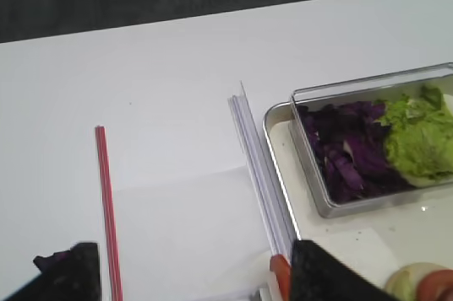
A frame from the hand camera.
Prompt: Forward gap along the tool axis between gripper tips and the tomato slice at pixel (x=437, y=282) (inches)? No need to be exact. Tell me briefly.
Response: Something like 8 inches.

Prompt: In the wrist view, how should the gripper be shifted to sit in line with the tomato slice at pixel (x=437, y=282) (inches)? No need to be exact. Tell me briefly.
Response: Jog 9 inches to the right and 6 inches down.

